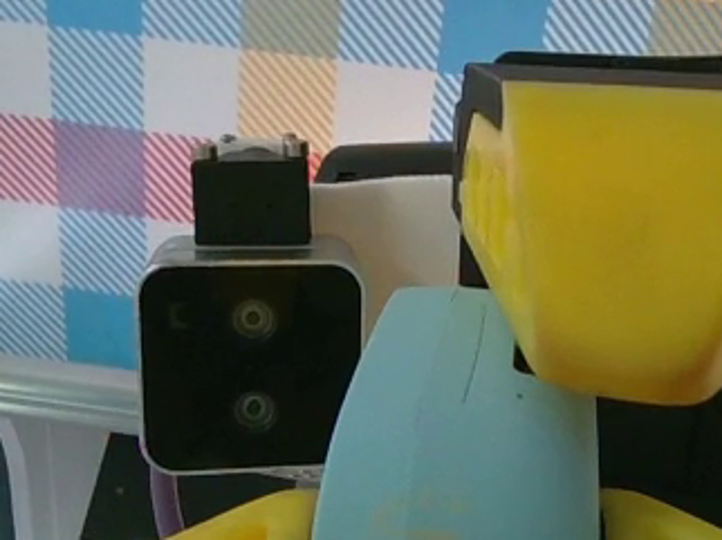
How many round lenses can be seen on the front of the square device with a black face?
Two

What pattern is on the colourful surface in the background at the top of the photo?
Multicoloured checks

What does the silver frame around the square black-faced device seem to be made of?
It seems to be made of metal.

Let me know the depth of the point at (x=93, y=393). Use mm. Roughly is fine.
938

